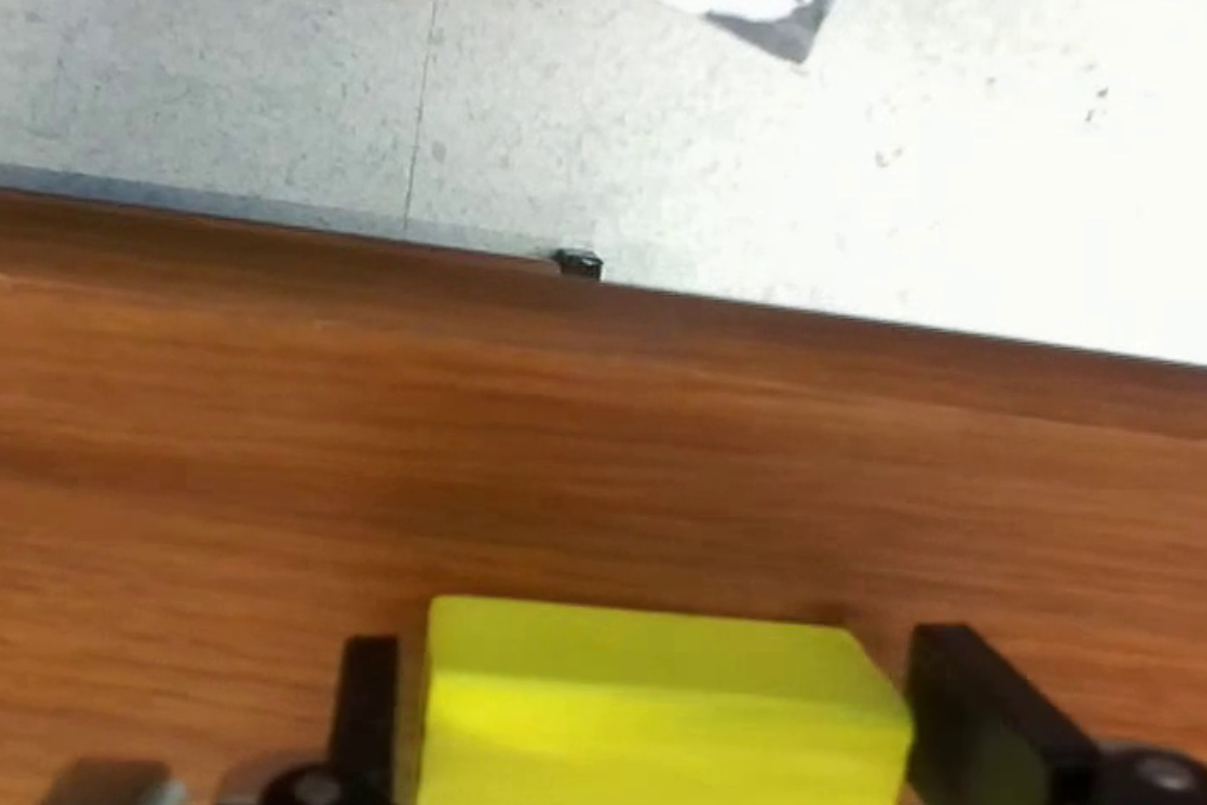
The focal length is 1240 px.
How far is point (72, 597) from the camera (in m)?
0.181
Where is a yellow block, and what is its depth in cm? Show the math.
Pixel: (665, 755)
Endpoints: (422, 735), (901, 775)
Size in pixels = sqrt((901 - 422)^2 + (775 - 735)^2) = 481 px
Real size: about 6.0 cm
Depth = focal length * real size / size in pixels = 1240 * 6.0 / 481 = 15.5 cm
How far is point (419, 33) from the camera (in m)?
0.863
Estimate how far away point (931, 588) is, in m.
0.178
